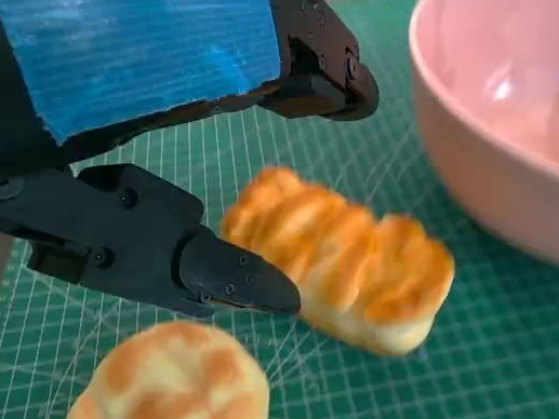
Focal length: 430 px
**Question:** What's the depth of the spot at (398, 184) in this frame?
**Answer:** It's roughly 26.7 centimeters from the lens.

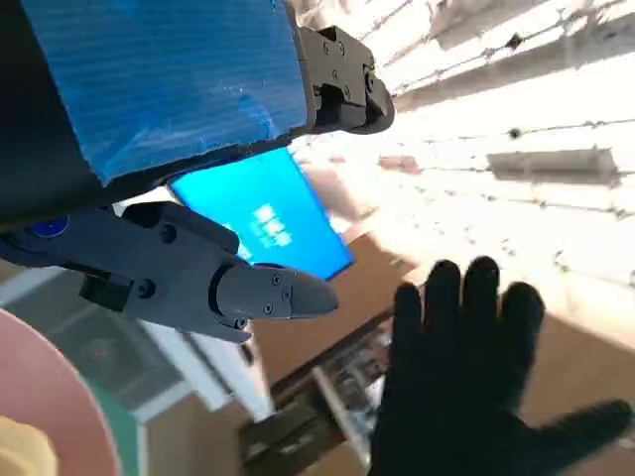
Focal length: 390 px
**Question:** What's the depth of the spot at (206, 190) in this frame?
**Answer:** It's roughly 105.4 centimeters from the lens.

